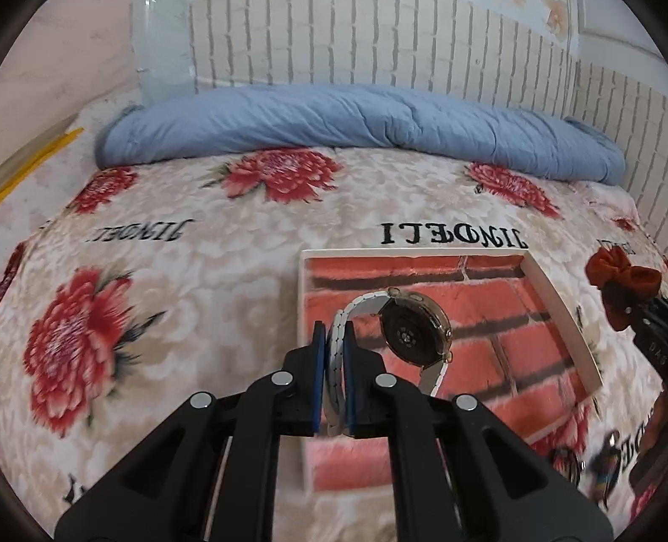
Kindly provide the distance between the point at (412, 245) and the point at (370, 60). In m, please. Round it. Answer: 0.87 meters.
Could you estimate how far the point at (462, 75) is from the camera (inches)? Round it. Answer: 30 inches.
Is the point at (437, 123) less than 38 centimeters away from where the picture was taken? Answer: Nope.
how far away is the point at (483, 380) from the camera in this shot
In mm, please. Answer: 211 millimeters.
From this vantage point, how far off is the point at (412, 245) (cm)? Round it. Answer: 36 centimeters.
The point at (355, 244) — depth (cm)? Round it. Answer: 35 centimeters.
